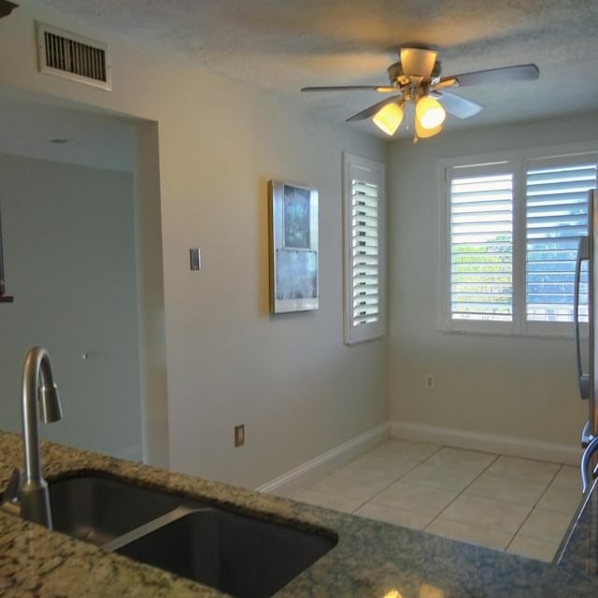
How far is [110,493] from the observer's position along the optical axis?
1.46 meters

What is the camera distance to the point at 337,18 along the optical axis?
7.86 feet

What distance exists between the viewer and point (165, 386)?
289cm

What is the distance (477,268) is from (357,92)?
176cm

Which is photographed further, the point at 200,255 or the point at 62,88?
the point at 200,255

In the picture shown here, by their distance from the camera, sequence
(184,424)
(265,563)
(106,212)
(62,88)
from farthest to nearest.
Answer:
(106,212), (184,424), (62,88), (265,563)

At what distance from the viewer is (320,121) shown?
3.99 meters

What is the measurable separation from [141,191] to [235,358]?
1.05 metres

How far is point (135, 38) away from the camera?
8.51 ft

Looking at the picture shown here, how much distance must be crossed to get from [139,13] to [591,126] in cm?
318

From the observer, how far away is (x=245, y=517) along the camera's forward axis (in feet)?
3.94

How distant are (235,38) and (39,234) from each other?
6.83 feet

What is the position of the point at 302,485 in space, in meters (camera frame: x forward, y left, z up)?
(3.84, -0.02, -1.23)

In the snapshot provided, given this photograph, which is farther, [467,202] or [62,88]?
[467,202]

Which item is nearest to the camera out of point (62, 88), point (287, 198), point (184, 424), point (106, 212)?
point (62, 88)

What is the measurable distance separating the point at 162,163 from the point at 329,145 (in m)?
1.59

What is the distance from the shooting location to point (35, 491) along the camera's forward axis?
1.17 metres

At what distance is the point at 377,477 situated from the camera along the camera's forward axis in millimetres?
4027

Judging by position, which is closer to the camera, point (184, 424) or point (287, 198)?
point (184, 424)

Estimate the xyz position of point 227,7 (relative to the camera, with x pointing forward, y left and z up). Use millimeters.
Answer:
(2301, 282, 1146)

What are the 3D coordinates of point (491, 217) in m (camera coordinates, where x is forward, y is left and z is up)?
(4.39, -1.45, 0.62)

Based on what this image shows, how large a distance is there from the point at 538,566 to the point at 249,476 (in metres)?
2.68

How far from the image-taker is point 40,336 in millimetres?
3924
